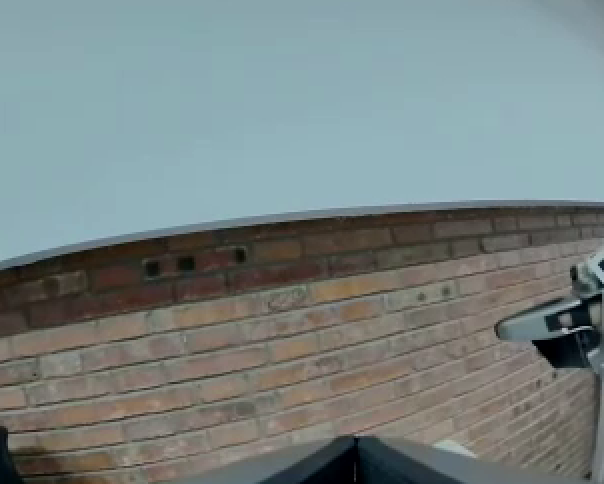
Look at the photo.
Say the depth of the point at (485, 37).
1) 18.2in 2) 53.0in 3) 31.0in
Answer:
3
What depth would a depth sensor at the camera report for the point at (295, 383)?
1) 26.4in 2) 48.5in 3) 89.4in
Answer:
1
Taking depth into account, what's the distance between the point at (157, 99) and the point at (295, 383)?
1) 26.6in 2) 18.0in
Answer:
1
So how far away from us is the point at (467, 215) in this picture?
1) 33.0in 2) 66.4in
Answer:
1
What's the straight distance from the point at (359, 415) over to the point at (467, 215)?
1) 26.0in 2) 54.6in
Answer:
1
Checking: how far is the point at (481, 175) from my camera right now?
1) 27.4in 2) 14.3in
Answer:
1
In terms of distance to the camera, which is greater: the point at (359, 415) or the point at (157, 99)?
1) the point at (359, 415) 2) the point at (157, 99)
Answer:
1
